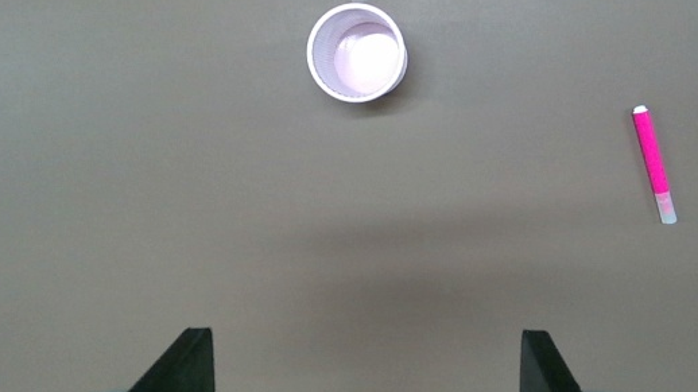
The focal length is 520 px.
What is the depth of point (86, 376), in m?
0.63
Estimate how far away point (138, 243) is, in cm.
60.8
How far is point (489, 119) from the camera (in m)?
0.57
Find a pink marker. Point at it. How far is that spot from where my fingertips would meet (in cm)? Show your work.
Where the fingertips would meet: pixel (368, 342), depth ≈ 16.4 cm
Pink marker: pixel (644, 128), depth ≈ 55.3 cm
Forward = object depth - fingertip depth = 55.3 - 16.4 = 38.9 cm
Right of the fingertips ≈ 26.9 cm
Down from the fingertips ≈ -7.9 cm
Straight-line distance = sqrt(forward^2 + right^2 + down^2) = sqrt(38.9^2 + 26.9^2 + (-7.9)^2) = 48.0 cm
